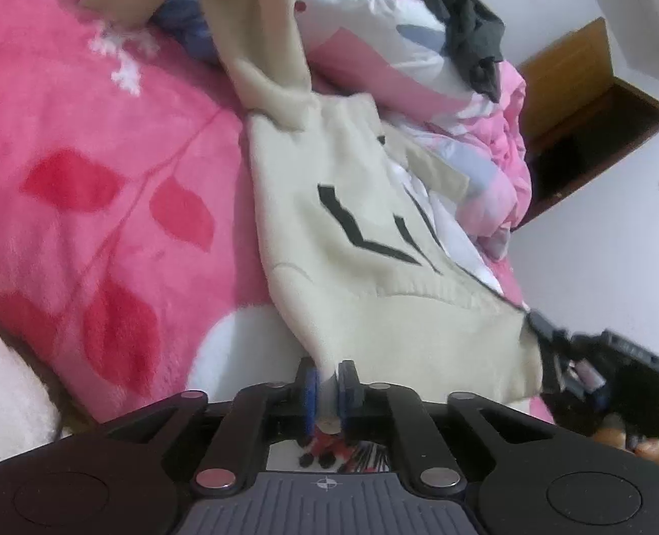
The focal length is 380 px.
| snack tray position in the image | no snack tray visible |
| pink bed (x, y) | 74,190 |
